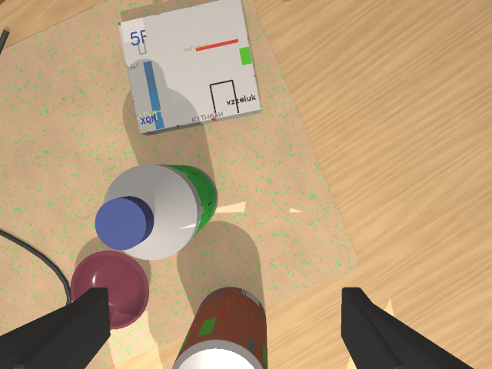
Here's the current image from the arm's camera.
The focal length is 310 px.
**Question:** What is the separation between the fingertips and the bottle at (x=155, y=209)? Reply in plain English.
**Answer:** Close to 107 millimetres.

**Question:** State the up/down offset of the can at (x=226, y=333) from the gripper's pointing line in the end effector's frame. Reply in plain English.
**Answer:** 82 millimetres down.

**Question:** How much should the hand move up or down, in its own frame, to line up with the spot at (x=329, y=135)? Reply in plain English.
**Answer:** The spot at (x=329, y=135) is 72 millimetres up.

